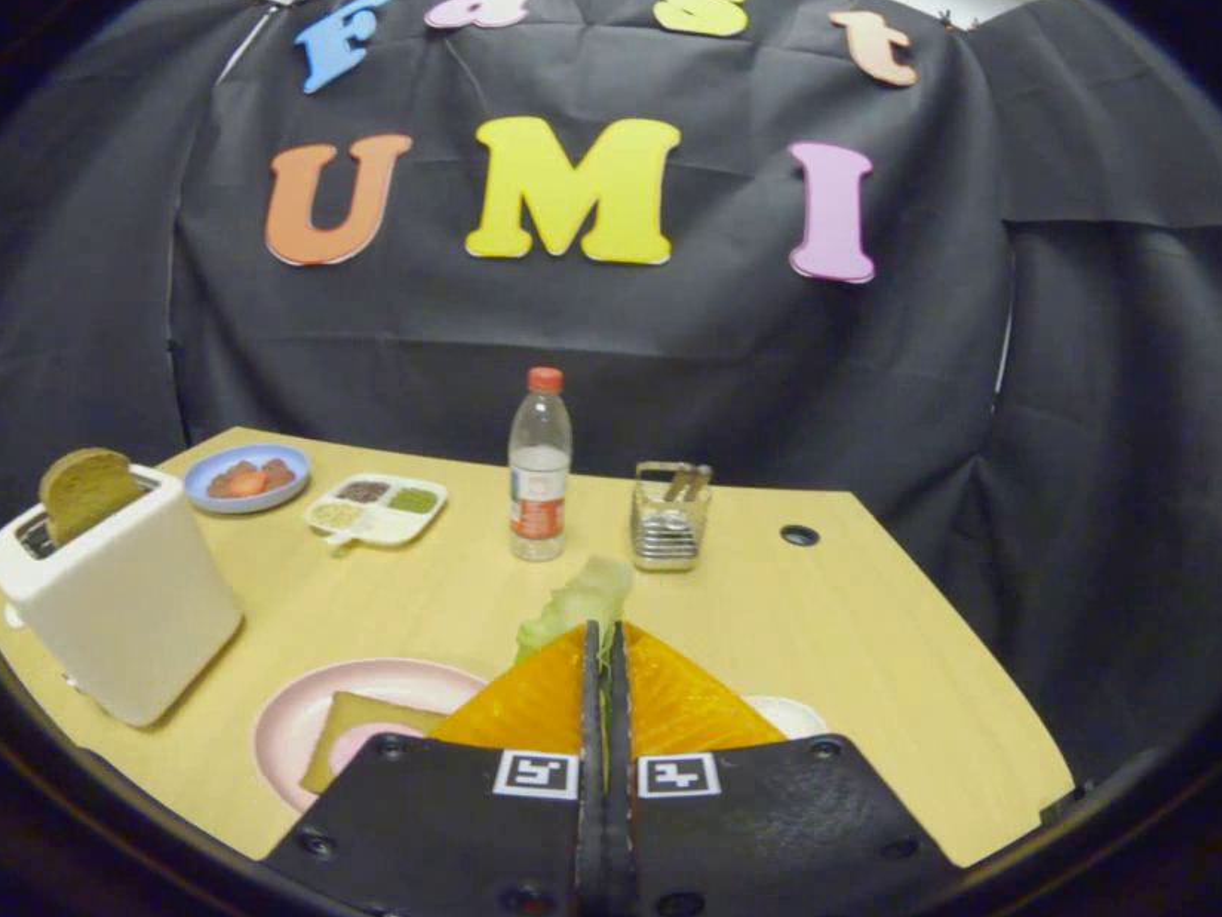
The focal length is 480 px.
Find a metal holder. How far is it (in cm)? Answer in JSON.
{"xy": [672, 523], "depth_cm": 50.9}
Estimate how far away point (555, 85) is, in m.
0.679
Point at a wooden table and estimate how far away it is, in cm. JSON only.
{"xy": [850, 647], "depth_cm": 38.0}
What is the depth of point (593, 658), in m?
0.111
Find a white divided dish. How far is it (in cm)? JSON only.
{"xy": [378, 511], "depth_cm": 54.5}
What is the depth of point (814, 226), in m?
0.755
